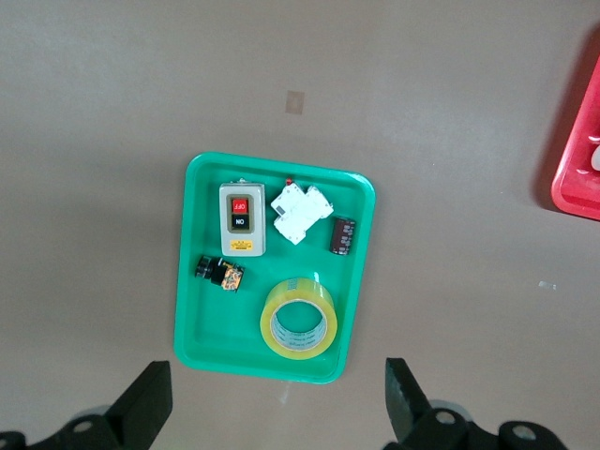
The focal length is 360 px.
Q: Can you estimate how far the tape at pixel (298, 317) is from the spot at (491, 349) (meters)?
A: About 0.318 m, straight-line.
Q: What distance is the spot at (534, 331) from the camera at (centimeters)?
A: I'd say 57.6 cm.
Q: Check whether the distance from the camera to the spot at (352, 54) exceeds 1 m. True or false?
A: false
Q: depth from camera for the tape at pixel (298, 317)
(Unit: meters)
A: 0.572 m or so.
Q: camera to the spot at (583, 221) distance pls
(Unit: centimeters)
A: I'd say 53.6 cm.
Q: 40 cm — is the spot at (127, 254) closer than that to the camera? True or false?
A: false
